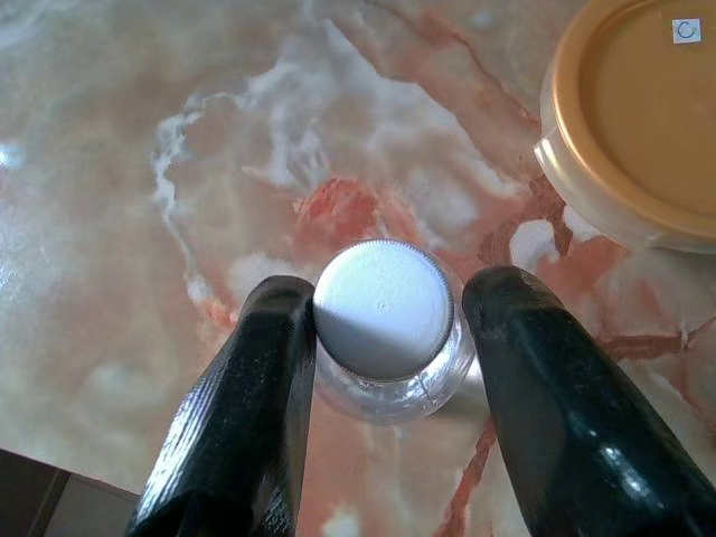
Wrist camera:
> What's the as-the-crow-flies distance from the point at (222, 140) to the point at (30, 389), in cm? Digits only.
16.4
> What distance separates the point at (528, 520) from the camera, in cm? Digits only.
7.7
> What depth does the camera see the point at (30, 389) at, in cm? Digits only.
23.3
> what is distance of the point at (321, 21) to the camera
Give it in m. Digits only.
0.273
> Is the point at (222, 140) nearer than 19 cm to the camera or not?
no
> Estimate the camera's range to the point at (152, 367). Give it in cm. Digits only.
23.1
